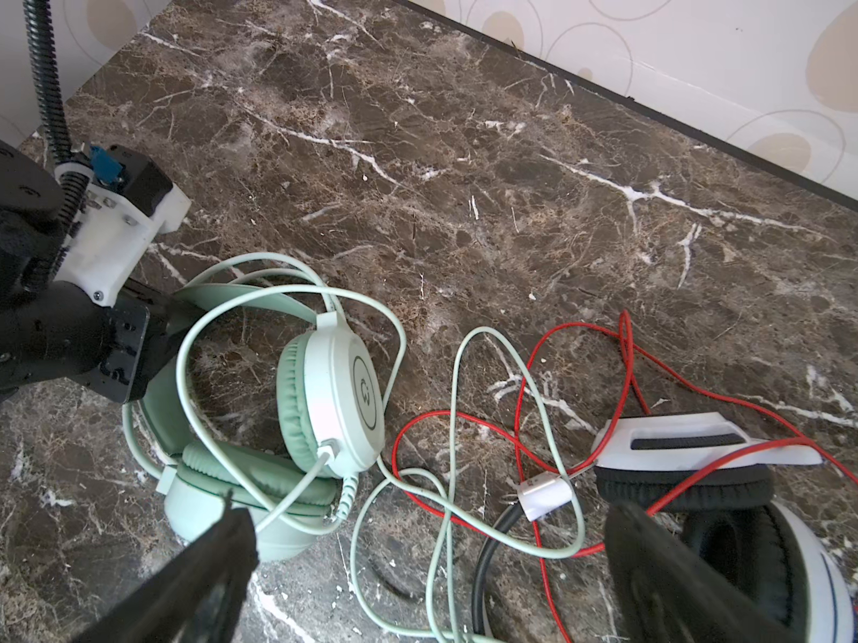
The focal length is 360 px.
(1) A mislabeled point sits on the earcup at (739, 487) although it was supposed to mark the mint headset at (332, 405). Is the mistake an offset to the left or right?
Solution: Right.
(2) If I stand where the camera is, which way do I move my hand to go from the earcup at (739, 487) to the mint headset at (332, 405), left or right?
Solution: Left.
